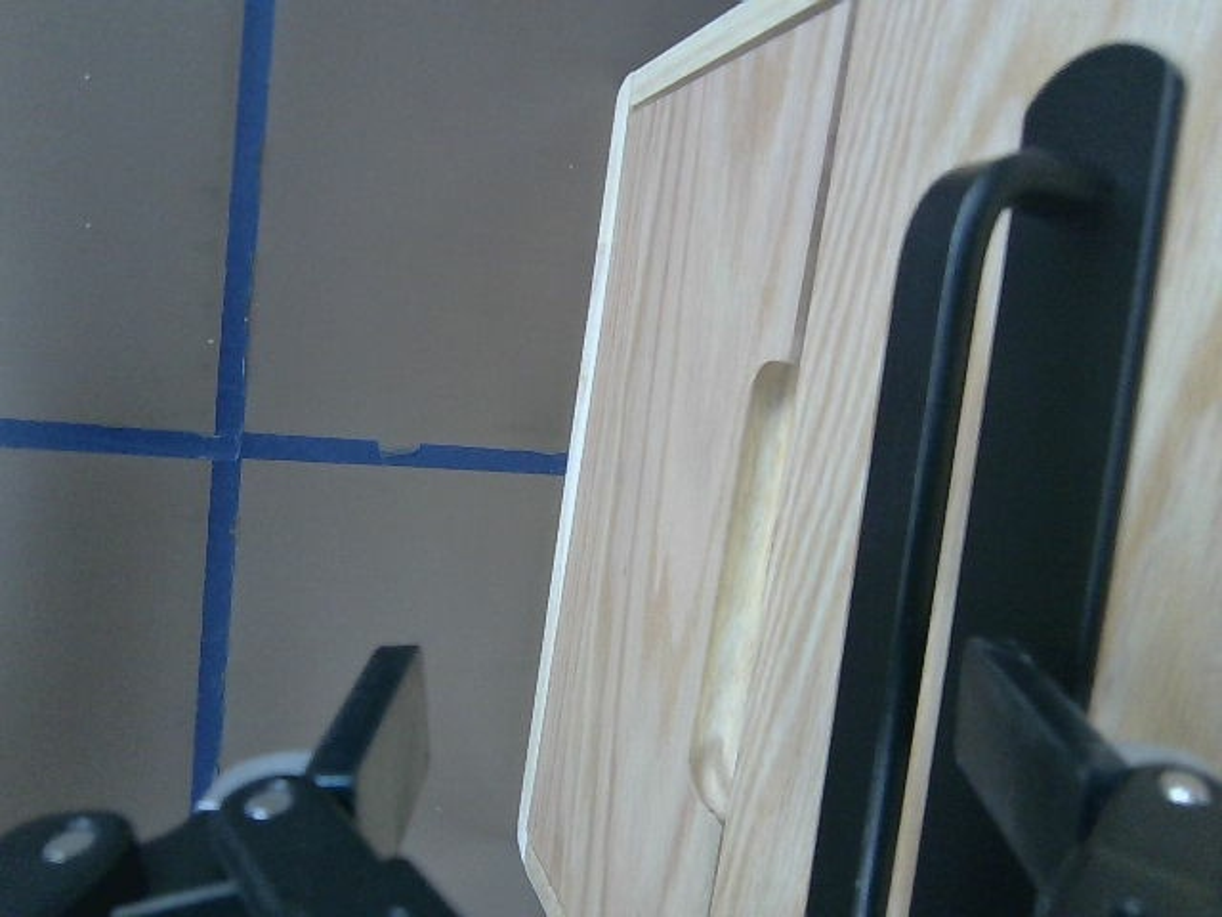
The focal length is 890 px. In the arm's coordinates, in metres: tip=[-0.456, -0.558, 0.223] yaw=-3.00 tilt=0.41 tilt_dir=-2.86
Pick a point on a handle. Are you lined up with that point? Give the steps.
Handle: at (1083, 180)
Spot straight below the gripper: (450, 477)
Offset right in the image ~ 0.059 m
Offset up in the image ~ 0.083 m
Image right, in the arm's axes = (cos(yaw), sin(yaw)) = (cos(-3.00), sin(-3.00)) = (-0.990, -0.141)
Image up, in the arm's axes = (-sin(yaw), cos(yaw)) = (0.141, -0.990)
Move = offset right * image right + offset up * image up = 0.059 * (-0.990, -0.141) + 0.083 * (0.141, -0.990) = (-0.047, -0.090) m
New position = tip + move = (-0.456, -0.558) + (-0.047, -0.090) = (-0.503, -0.648) m
Length of the move = sqrt((-0.047)**2 + (-0.090)**2) = 0.102 m
Lined up (within 0.02 m)? 0.102 >= 0.02, so no
